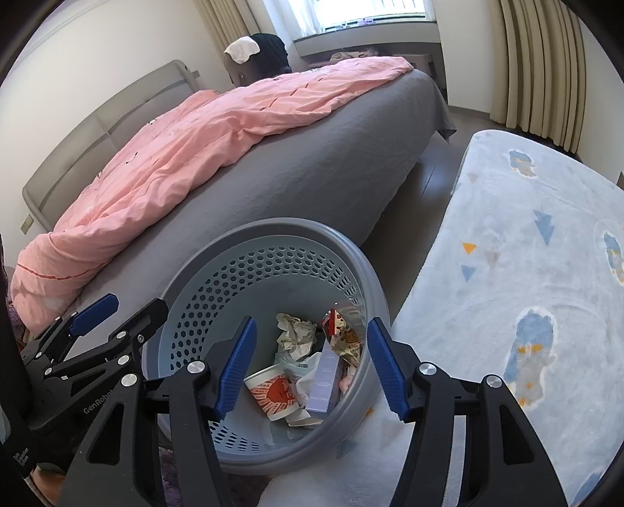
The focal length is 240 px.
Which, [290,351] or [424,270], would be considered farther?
[290,351]

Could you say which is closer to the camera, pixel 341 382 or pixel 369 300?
pixel 369 300

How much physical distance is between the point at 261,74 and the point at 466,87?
1.524m

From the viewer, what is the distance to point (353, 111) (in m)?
0.451

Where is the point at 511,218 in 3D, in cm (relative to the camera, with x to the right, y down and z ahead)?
(22.5, -4.9, 19.8)

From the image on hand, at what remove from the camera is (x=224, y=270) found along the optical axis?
12.21 inches

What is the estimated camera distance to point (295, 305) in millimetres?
381

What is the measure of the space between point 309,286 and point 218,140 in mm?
296

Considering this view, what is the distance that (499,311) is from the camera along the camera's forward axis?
15.2 cm

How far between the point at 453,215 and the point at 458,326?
0.126m

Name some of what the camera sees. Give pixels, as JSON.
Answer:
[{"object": "light blue patterned rug", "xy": [526, 273]}]

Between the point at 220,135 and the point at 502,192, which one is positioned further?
the point at 220,135

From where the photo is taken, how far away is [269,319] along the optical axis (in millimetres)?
390

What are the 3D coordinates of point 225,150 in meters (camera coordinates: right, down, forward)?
(-0.149, -0.190, 0.359)

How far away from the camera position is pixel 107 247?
0.942 feet

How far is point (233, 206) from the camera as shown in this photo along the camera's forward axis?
0.332 metres

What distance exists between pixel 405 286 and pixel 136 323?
719 mm

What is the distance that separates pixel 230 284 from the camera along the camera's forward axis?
326 millimetres
